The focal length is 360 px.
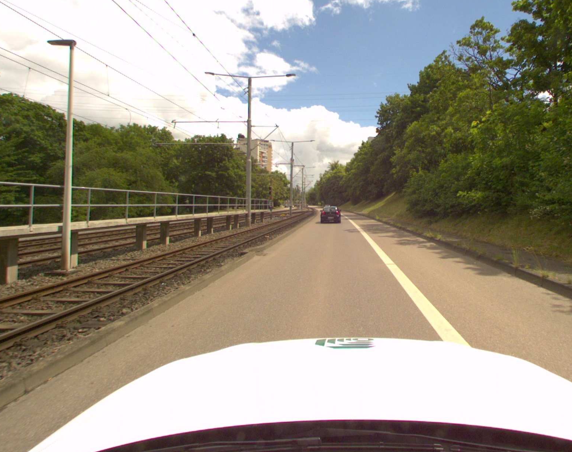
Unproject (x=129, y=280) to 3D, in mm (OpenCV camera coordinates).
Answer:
(-3388, 1156, 8747)

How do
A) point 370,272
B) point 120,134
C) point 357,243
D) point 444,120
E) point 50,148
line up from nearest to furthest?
point 370,272
point 357,243
point 444,120
point 50,148
point 120,134

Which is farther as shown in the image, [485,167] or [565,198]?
[485,167]

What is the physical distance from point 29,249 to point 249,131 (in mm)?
15275

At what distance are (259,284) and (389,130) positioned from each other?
150 feet

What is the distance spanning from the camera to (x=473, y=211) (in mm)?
15433

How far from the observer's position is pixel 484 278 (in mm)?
6754

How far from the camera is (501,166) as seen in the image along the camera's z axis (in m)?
12.9

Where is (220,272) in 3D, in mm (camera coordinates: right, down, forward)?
(-1334, 962, 8130)

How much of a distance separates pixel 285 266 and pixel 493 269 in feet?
16.3

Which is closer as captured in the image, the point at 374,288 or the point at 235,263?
the point at 374,288

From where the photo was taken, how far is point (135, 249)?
44.5ft

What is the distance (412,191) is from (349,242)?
12.3 meters

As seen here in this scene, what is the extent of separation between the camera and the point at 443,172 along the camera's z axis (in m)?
21.7

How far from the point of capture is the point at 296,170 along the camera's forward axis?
52.1 metres

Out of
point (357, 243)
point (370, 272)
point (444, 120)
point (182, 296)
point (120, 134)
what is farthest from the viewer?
point (120, 134)

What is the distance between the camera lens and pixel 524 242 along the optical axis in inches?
379

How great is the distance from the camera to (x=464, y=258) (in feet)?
30.4

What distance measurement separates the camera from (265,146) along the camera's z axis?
2592 centimetres

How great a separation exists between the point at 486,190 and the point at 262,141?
53.3ft

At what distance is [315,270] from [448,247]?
564 cm

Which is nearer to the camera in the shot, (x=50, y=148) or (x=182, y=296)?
(x=182, y=296)

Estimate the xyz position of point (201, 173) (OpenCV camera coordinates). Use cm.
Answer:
(-1749, -1147, 8102)
